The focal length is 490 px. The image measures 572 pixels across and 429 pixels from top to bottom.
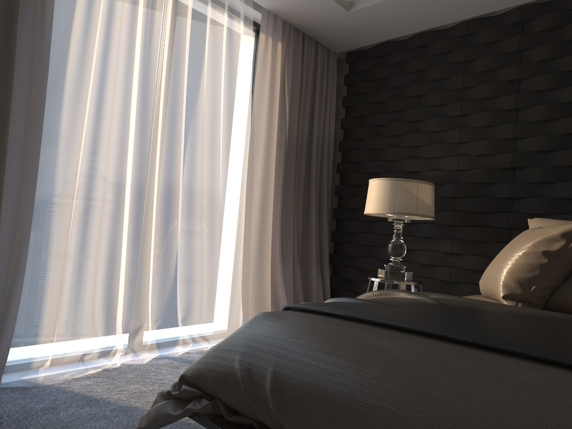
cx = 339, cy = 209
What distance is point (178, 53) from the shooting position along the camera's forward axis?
308 centimetres

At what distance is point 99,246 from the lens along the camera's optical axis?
272 centimetres

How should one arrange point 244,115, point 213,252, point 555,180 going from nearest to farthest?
point 555,180
point 213,252
point 244,115

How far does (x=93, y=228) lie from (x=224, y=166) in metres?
1.06

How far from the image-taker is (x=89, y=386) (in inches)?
96.6

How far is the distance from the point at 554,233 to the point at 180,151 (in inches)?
87.1

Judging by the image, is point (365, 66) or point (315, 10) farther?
point (365, 66)

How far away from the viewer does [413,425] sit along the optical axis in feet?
3.45

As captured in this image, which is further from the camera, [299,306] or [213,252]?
[213,252]

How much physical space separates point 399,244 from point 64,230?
1916 millimetres

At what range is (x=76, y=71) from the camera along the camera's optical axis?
258cm

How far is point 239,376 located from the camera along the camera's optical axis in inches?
56.9

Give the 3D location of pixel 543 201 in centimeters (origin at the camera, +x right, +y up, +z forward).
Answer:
(127, 5, 306)

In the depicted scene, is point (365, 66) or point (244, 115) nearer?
point (244, 115)

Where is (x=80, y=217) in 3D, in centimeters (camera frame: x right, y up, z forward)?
(-141, -4, 267)

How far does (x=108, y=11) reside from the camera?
2.73 meters

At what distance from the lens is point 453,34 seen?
367 centimetres

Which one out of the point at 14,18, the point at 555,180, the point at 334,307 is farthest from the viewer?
the point at 555,180

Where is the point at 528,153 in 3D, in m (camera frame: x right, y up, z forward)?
(1.22, 0.36, 3.18)

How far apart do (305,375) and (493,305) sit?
0.84 m

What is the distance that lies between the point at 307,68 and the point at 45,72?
85.6 inches

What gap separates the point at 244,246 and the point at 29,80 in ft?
5.71

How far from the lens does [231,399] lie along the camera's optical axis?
1.46 metres
